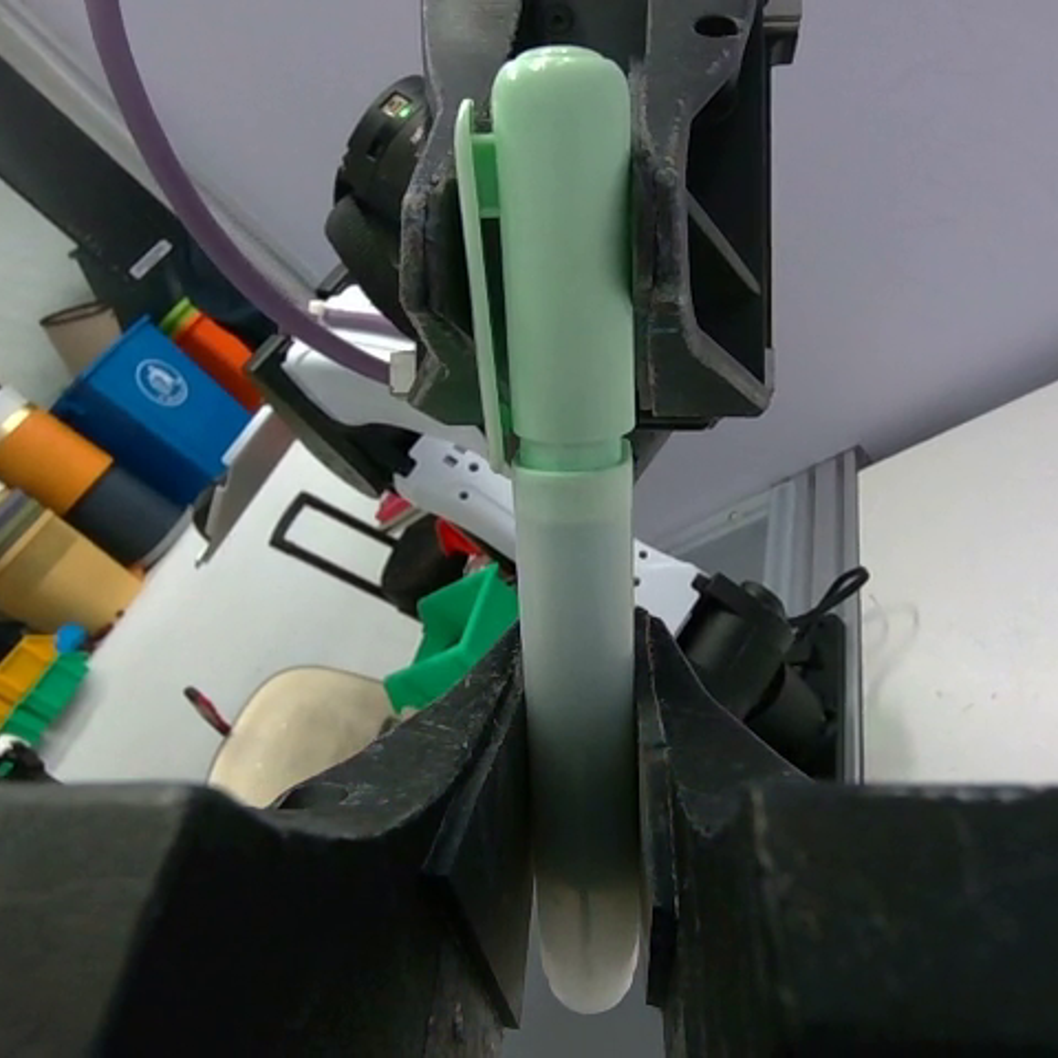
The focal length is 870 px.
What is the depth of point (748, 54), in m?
0.165
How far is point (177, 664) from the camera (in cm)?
201.6
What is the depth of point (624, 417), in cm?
10.1
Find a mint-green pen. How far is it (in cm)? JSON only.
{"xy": [547, 175], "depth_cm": 8.9}
